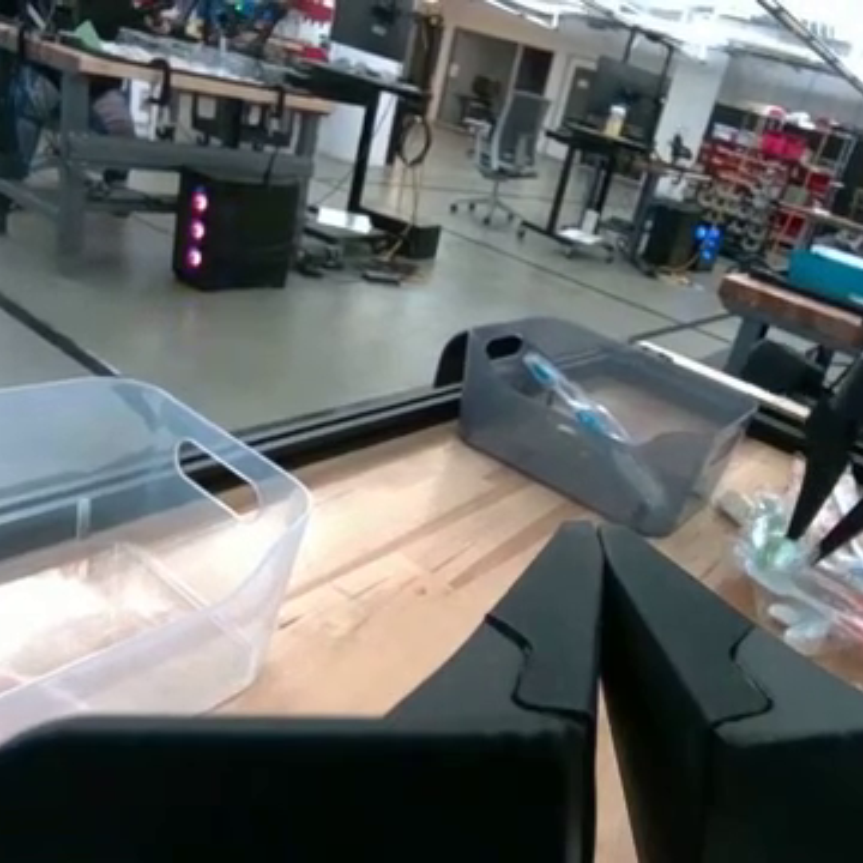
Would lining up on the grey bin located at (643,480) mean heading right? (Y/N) Y
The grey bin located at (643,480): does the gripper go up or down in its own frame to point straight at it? down
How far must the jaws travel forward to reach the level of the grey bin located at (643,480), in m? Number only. 0.376
